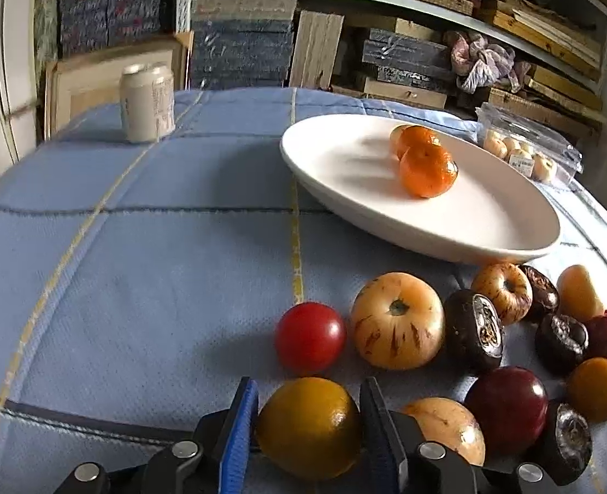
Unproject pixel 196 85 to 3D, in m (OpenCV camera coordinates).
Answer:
(-0.423, -0.665, 1.198)

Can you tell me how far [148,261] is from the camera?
193mm

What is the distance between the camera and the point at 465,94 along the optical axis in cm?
119.3

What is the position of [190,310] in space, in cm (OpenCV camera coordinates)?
(-5.9, 3.2, 16.6)

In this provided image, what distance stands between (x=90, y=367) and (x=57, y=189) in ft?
0.705

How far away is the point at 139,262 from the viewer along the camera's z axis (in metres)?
0.191

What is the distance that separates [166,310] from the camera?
165 mm

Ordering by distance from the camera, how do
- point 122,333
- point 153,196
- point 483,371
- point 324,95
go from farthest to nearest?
point 324,95 > point 153,196 > point 122,333 > point 483,371

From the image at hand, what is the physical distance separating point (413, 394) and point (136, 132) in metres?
0.370

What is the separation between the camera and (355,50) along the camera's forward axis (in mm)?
1216

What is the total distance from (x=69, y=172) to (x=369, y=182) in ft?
0.977

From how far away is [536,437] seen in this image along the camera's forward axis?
0.323ft

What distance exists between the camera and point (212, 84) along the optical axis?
1.207 metres

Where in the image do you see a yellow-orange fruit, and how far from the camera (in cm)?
(310,435), 9.3 cm

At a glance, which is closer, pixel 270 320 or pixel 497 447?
pixel 497 447

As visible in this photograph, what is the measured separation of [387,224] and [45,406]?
0.667 feet

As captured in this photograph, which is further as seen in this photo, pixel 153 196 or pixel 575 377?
pixel 153 196

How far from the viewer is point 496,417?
0.104 meters

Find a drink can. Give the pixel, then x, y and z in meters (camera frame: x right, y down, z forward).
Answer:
(147,103), at (-0.168, -0.163, 0.317)
